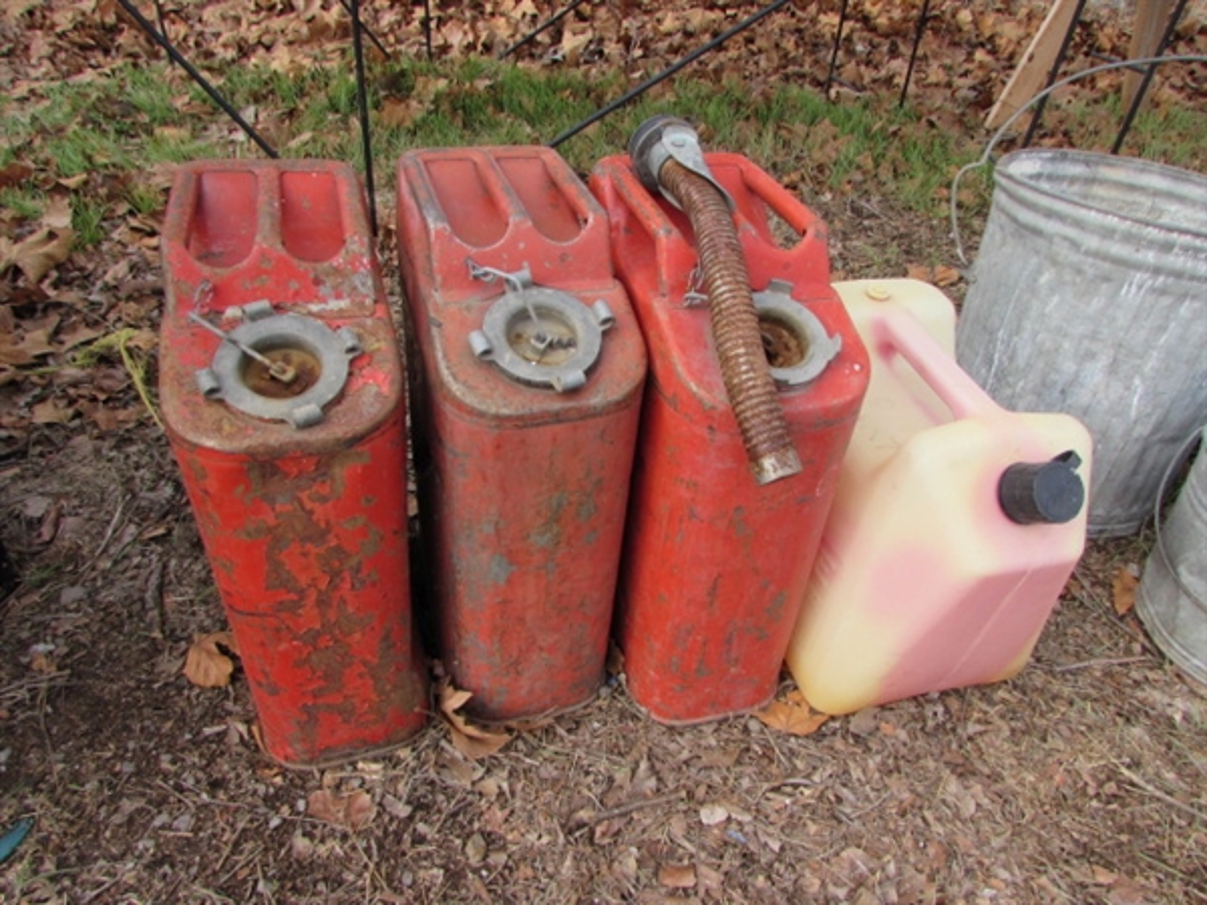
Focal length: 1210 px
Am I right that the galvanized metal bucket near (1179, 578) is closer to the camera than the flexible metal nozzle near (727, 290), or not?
no
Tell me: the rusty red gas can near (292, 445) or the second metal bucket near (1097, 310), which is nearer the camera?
rusty red gas can
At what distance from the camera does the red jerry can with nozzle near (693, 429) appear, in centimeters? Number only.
99.1
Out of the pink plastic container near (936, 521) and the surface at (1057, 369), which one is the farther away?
surface at (1057, 369)
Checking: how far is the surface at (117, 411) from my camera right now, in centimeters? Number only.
156.1
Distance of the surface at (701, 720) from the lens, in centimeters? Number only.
123.5
